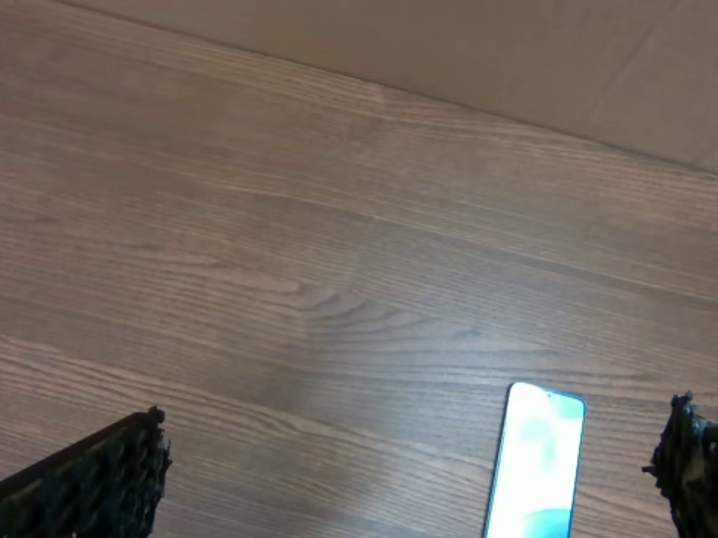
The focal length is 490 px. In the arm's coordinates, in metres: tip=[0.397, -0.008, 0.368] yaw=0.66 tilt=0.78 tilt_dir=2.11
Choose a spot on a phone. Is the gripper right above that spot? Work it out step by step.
Phone: pixel (540, 441)
Going straight down, the gripper lands at: (349, 431)
Offset right in the image ≈ 0.180 m
Offset up in the image ≈ -0.008 m
Image right, in the arm's axes = (cos(yaw), sin(yaw)) = (cos(0.66), sin(0.66)) = (0.790, 0.613)
Image up, in the arm's axes = (-sin(yaw), cos(yaw)) = (-0.613, 0.790)
Move = offset right * image right + offset up * image up = 0.180 * (0.790, 0.613) + (-0.008) * (-0.613, 0.790) = (0.147, 0.104) m
New position = tip + move = (0.397, -0.008) + (0.147, 0.104) = (0.544, 0.096) m
Distance to move = sqrt(0.147^2 + 0.104^2) = 0.180 m
Lined up (within 0.02 m)? 0.180 >= 0.02, so no
